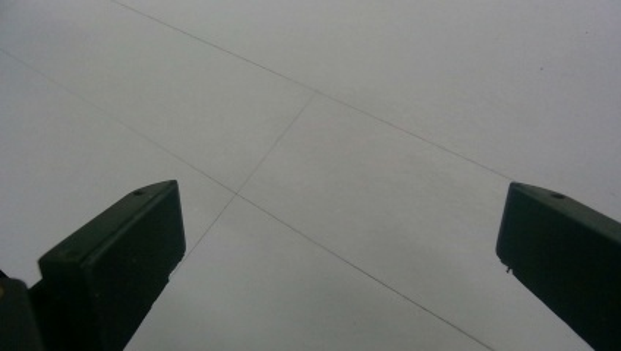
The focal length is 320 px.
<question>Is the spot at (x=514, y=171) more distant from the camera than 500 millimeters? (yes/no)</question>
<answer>No.</answer>
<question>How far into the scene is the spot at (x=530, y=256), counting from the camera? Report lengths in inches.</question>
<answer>3.2</answer>
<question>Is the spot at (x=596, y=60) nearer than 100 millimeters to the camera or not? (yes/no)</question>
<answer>No.</answer>
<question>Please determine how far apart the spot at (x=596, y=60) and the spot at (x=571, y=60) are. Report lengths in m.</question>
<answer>0.016</answer>
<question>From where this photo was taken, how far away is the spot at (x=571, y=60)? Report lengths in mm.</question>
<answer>225</answer>
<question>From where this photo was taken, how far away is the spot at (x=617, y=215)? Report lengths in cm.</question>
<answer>17.4</answer>
